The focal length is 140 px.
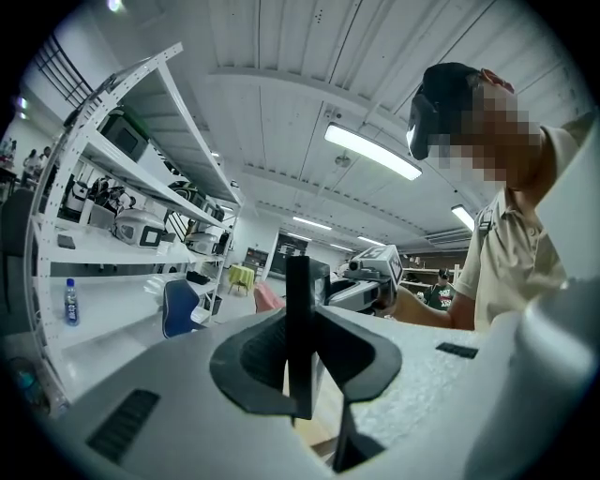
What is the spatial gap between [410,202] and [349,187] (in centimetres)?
133.4

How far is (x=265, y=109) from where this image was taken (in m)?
1.217

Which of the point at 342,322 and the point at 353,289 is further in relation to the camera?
the point at 353,289

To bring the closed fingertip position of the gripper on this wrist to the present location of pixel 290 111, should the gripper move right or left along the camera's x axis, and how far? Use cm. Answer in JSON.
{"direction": "left", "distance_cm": 13.3}

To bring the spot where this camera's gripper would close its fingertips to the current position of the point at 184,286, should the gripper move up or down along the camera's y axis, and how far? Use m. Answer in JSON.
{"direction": "down", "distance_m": 0.337}

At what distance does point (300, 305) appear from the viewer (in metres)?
0.095

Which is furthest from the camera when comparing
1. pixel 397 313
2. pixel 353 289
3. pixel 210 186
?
pixel 210 186

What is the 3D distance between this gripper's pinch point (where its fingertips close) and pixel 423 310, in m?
0.319

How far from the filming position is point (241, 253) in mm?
4191

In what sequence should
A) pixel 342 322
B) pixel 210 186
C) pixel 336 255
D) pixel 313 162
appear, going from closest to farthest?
1. pixel 342 322
2. pixel 210 186
3. pixel 313 162
4. pixel 336 255

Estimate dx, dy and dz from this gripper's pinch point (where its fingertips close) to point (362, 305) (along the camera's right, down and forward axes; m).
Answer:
(0.086, 0.049, 0.089)

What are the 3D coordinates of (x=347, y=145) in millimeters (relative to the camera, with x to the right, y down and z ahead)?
(458, -942, 1238)

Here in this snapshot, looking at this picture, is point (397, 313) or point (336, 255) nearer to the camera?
point (397, 313)

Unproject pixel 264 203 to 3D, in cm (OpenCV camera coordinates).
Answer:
(-108.8, -104.8, 404.3)

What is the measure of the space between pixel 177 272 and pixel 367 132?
296.1cm

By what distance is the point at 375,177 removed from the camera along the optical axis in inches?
82.30

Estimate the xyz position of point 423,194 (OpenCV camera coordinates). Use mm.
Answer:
(2236, -826, 2074)

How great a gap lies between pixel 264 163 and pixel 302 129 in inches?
40.58

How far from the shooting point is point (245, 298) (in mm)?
2926

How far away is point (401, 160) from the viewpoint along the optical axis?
117.7 cm

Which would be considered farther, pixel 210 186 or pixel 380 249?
pixel 210 186

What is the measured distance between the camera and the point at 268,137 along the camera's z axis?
1.663m

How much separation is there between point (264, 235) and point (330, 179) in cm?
272.2

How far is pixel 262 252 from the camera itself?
13.953ft

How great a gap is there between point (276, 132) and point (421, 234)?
4.190 metres

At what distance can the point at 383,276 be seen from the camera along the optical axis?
233mm

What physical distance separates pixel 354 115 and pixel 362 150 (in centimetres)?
39.0
